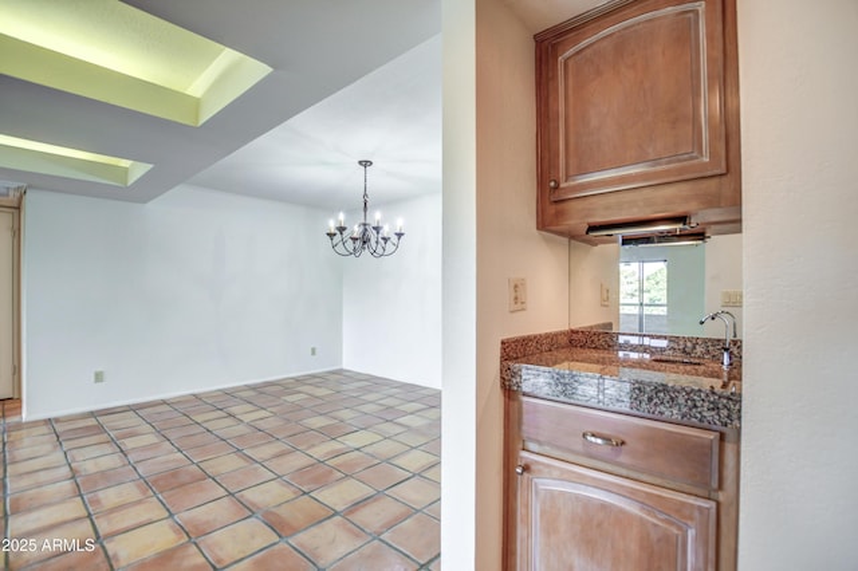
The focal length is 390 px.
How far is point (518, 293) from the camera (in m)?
1.422
